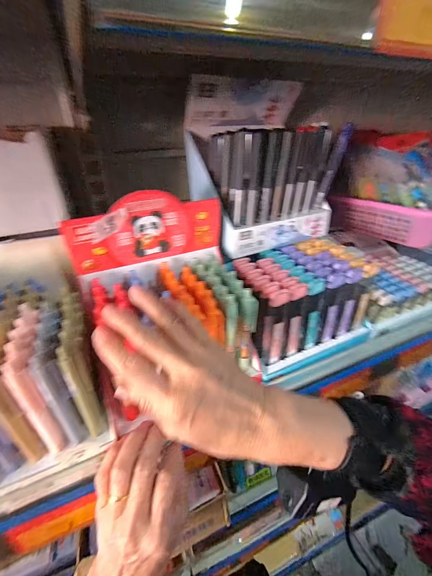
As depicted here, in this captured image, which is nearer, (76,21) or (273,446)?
(273,446)

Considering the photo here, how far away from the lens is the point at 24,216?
0.263m

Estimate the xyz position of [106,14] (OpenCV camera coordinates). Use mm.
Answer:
(-114, -284, 265)

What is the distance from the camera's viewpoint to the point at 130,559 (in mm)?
190

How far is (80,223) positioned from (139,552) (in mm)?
269

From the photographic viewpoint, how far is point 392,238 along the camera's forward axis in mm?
429

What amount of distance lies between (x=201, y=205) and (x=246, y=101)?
0.602ft

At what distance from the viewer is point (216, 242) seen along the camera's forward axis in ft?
1.033

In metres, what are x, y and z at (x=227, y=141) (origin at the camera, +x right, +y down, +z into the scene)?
(0.013, -0.164, 0.286)

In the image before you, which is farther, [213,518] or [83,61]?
[213,518]

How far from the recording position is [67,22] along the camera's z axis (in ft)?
0.826

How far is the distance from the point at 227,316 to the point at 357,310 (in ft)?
0.658

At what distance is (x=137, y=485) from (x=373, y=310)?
342 mm

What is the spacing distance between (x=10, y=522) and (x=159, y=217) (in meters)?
0.303

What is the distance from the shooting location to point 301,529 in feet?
2.971

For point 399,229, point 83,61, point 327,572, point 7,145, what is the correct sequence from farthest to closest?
point 327,572
point 399,229
point 83,61
point 7,145

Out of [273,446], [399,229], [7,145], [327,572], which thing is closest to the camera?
[273,446]

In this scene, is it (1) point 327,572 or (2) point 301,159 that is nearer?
(2) point 301,159

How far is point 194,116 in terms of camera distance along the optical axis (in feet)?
1.096

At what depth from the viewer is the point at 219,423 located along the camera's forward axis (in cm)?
16.9

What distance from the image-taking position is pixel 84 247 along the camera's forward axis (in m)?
0.247

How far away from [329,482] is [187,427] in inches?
5.44

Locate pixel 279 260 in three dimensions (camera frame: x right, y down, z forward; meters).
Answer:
(0.080, -0.035, 0.323)
